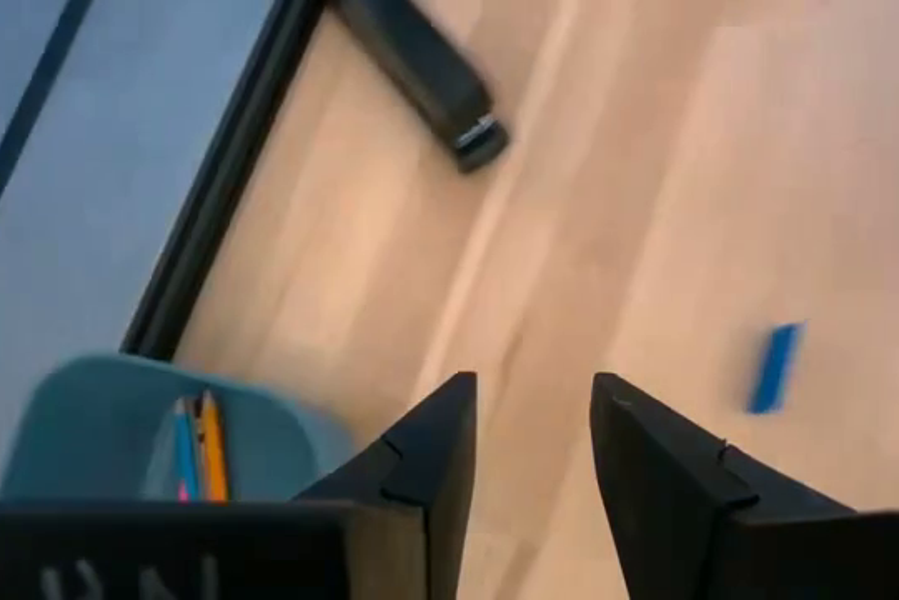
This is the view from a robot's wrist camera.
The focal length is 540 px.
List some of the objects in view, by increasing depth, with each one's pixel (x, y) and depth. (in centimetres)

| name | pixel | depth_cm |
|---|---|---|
| black stapler | [443, 87] | 27.5 |
| blue tape piece | [776, 362] | 27.7 |
| orange pencil | [217, 482] | 30.0 |
| blue pencil | [183, 427] | 30.5 |

